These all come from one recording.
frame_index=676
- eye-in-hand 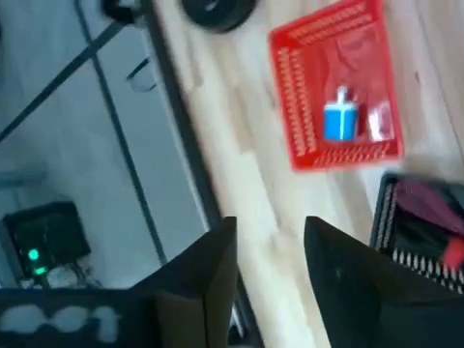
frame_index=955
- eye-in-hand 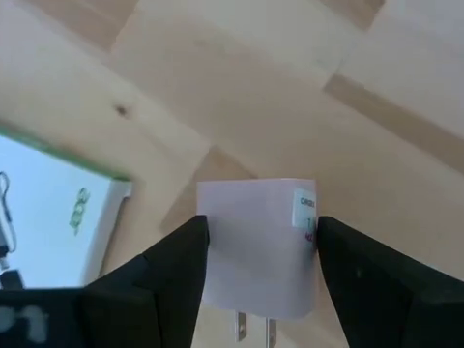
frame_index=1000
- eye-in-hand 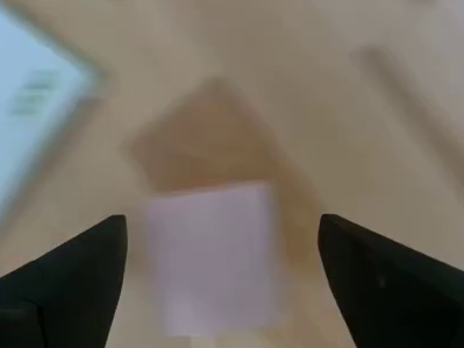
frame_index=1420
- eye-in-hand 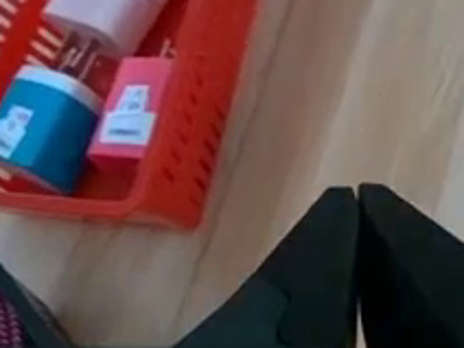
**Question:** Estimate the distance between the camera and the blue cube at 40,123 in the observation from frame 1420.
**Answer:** Measured from the camera, the blue cube at 40,123 in the observation from frame 1420 is 10.6 in away.

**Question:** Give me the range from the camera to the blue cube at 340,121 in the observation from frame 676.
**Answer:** The camera is separated from the blue cube at 340,121 in the observation from frame 676 by 12.6 in.

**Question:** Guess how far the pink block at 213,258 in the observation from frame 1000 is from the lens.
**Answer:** The range from the camera to the pink block at 213,258 in the observation from frame 1000 is 5.6 in.

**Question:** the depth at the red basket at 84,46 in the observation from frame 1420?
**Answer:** The red basket at 84,46 in the observation from frame 1420 has a depth from the camera of 11.5 in.

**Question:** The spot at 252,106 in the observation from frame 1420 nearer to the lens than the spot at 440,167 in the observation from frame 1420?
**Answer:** no

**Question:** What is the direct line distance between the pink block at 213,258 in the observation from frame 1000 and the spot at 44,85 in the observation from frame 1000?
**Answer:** The pink block at 213,258 in the observation from frame 1000 and the spot at 44,85 in the observation from frame 1000 are 3.4 in apart.

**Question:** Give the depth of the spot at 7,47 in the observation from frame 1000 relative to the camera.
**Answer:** The distance between the lens and the spot at 7,47 in the observation from frame 1000 is 4.8 in.

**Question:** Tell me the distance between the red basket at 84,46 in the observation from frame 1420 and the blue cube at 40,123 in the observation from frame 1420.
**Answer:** The estimated distance from the blue cube at 40,123 in the observation from frame 1420 to the red basket at 84,46 in the observation from frame 1420 is 1.6 in.

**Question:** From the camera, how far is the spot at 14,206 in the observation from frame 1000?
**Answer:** The spot at 14,206 in the observation from frame 1000 is at a depth of 5.4 in.

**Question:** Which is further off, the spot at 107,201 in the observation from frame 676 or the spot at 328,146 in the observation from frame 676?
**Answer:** Seen from the camera, of the spot at 107,201 in the observation from frame 676 and the spot at 328,146 in the observation from frame 676 the further one is the spot at 107,201 in the observation from frame 676.

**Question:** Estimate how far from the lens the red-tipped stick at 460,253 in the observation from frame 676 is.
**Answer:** The distance between the lens and the red-tipped stick at 460,253 in the observation from frame 676 is 11.1 in.

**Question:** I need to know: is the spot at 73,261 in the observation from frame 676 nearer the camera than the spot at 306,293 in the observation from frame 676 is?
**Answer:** no

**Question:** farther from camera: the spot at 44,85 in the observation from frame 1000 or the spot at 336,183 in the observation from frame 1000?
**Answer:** Of the two, the spot at 44,85 in the observation from frame 1000 and the spot at 336,183 in the observation from frame 1000, the farther is the spot at 336,183 in the observation from frame 1000.

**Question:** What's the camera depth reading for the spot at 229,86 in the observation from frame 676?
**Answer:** Along the camera's viewing axis, the spot at 229,86 in the observation from frame 676 is 17.3 in out.

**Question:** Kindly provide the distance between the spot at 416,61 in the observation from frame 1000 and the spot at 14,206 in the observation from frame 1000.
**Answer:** The spot at 416,61 in the observation from frame 1000 and the spot at 14,206 in the observation from frame 1000 sit about 6.4 in from each other.

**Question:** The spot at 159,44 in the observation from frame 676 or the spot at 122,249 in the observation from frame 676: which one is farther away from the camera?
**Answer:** When the spot at 159,44 in the observation from frame 676 and the spot at 122,249 in the observation from frame 676 are compared by camera distance, the farther is the spot at 122,249 in the observation from frame 676.

